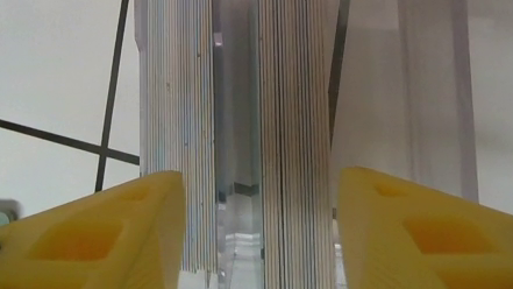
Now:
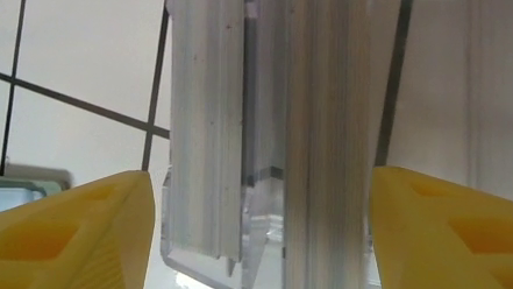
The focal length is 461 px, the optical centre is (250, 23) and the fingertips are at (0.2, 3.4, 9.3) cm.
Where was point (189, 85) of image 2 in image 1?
[162, 110]
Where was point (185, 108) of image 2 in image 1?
[158, 132]
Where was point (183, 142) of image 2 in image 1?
[157, 163]
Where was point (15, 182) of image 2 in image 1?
out of view
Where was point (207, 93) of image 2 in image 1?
[180, 117]
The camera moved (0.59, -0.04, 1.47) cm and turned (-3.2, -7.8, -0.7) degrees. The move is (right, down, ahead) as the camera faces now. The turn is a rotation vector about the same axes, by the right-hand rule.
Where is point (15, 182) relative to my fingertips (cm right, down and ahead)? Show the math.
In image 1: out of view, so can't triangulate
Depth ≈ 23.7 cm
Right of the camera = (x - centre x) · depth / focal length = (15 - 250) · 23.7 / 461 = -12.1 cm
Down from the camera = (y - centre y) · depth / focal length = (182 - 23) · 23.7 / 461 = 8.2 cm
Offset = (right, down, depth) - fingertips = (-12.1, 8.2, 23.7) - (0.2, 3.4, 9.3) = (-12.3, 4.8, 14.4) cm
Between the fingers? no
